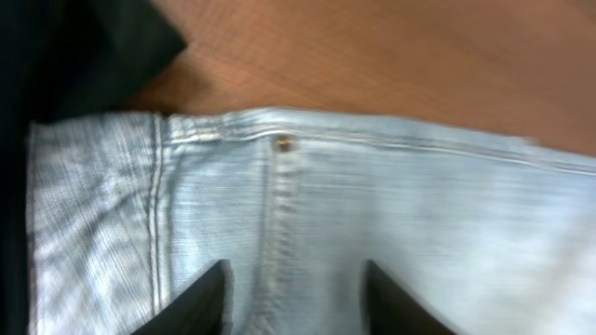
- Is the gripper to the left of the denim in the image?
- No
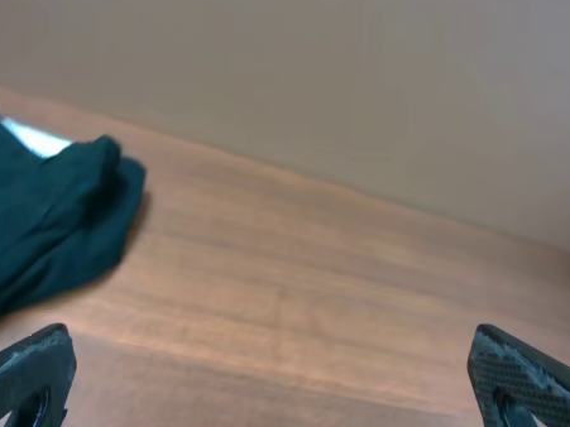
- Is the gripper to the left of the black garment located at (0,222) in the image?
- No
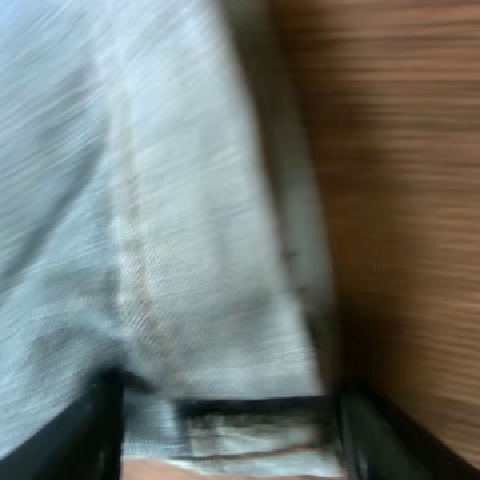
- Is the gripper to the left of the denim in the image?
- No
